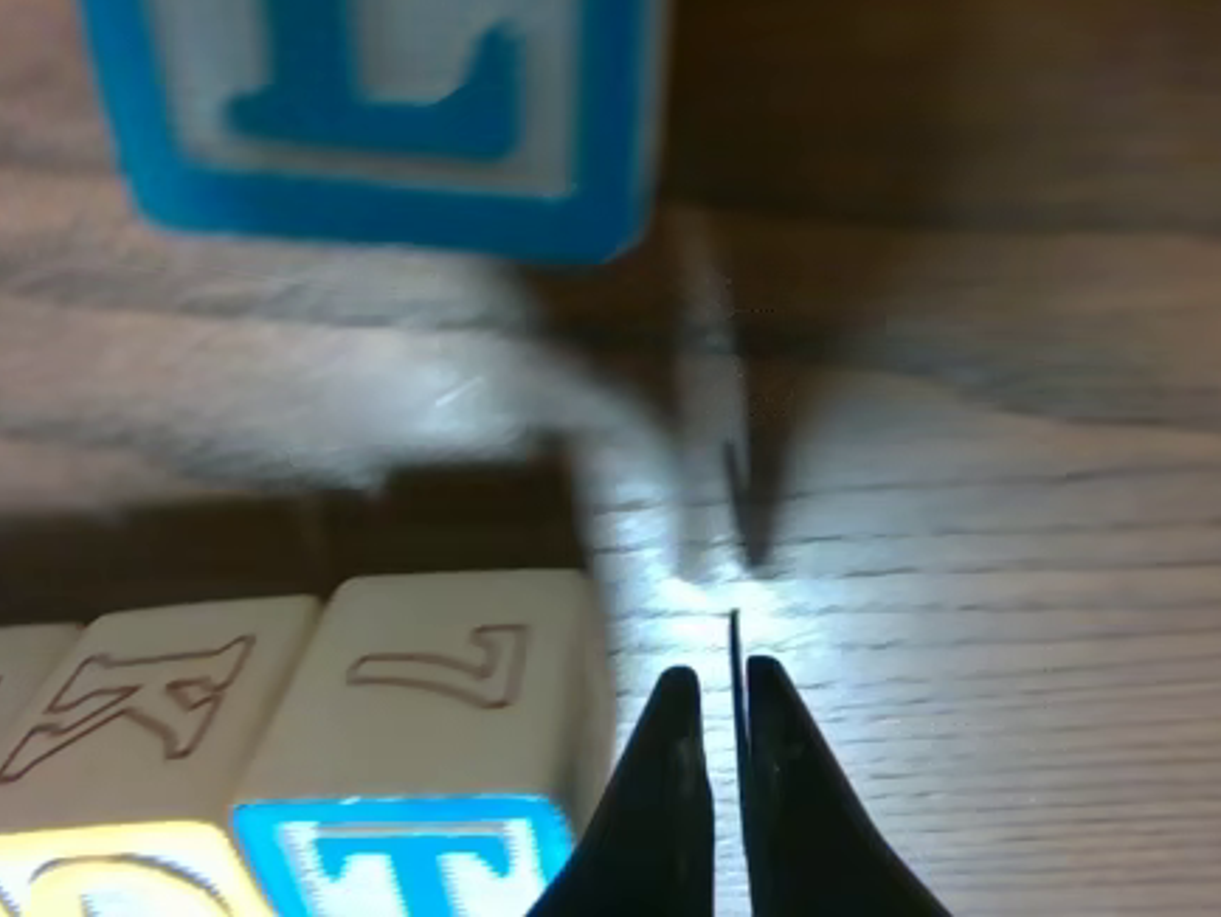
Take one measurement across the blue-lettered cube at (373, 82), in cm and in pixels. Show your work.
True size ≈ 3.1 cm
Opposite edges: (102, 82), (659, 82)
Apparent size = 659 − 102 = 557 px
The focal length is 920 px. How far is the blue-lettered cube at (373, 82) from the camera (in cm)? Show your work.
Distance = focal length × true size ÷ apparent size = 920 × 3.1 ÷ 557 = 5.1 cm
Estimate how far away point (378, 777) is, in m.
0.080
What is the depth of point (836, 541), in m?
0.103
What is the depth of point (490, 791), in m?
0.079
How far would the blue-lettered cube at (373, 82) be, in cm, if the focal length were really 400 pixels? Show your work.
Distance = focal length × true size ÷ apparent size = 400 × 3.1 ÷ 557 = 2.2 cm
